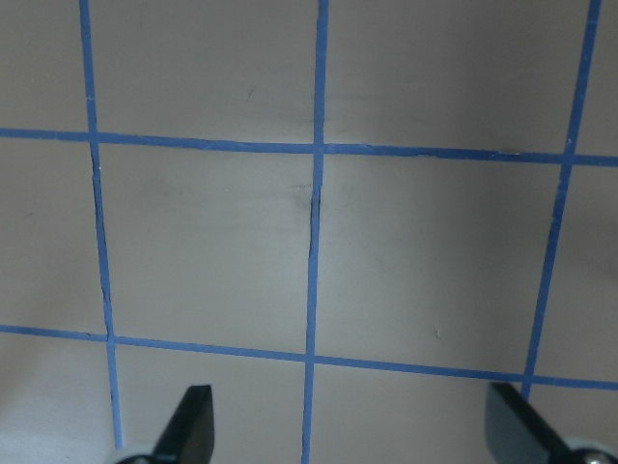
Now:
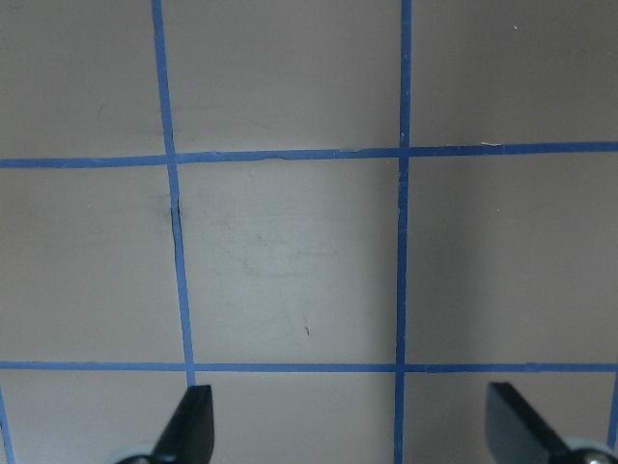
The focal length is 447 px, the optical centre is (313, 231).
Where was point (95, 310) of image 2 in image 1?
[220, 294]
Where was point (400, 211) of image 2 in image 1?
[553, 219]
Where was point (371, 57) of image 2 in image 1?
[547, 56]
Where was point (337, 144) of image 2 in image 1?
[497, 145]
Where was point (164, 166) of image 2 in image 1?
[310, 155]
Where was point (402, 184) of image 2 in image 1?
[560, 192]
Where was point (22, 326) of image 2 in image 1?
[145, 304]
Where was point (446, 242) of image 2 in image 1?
[598, 255]
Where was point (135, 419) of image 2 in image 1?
[248, 404]
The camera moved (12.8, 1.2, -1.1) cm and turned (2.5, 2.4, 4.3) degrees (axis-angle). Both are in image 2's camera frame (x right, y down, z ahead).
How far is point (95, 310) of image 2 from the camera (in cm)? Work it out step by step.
Same point in image 1: (220, 294)
Lens distortion: small
With the camera's turn undone = (220, 294) rotated by (-2.5, -2.4, -4.3) degrees = (205, 322)
Shift in x = 205 - 95 = 110 px
Pixels from centre = 205 - 313 = -108 px
Depth = (focal length × move right - pixels from centre × move ahead) / shift = (447 × 12.8 - (-108) × (-1.1)) / 110 = (5721.6 - 118.8) / 110 = 5602.8 / 110 = 50.9 cm
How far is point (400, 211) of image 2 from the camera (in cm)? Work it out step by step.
Same point in image 1: (553, 219)
Lens distortion: small
With the camera's turn undone = (553, 219) rotated by (-2.5, -2.4, -4.3) degrees = (528, 222)
Shift in x = 528 - 400 = 128 px
Pixels from centre = 528 - 313 = 215 px
Depth = (focal length × move right - pixels from centre × move ahead) / shift = (447 × 12.8 - 215 × (-1.1)) / 128 = (5721.6 - (-236.5)) / 128 = 5958.1 / 128 = 46.5 cm
